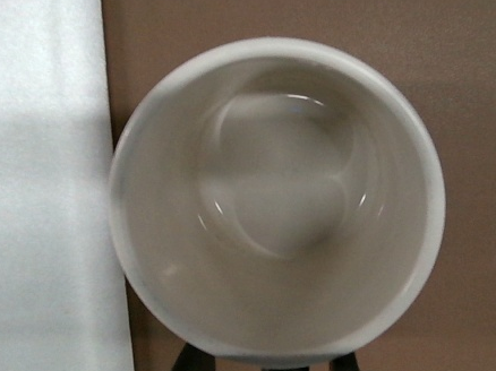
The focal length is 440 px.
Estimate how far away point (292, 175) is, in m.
0.21
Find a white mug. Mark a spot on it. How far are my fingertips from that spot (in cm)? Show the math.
Where the fingertips would meet: pixel (270, 350), depth ≈ 16.4 cm
White mug: pixel (278, 191), depth ≈ 20.8 cm
Ahead = object depth − fingertip depth = 20.8 − 16.4 = 4.4 cm
Right of the fingertips ≈ 0.1 cm
Down from the fingertips ≈ -5.9 cm
Distance = √(ahead² + right² + down²) = √(4.4² + 0.1² + (-5.9)²) = 7.4 cm
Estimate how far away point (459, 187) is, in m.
0.21
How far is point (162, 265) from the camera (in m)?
0.14
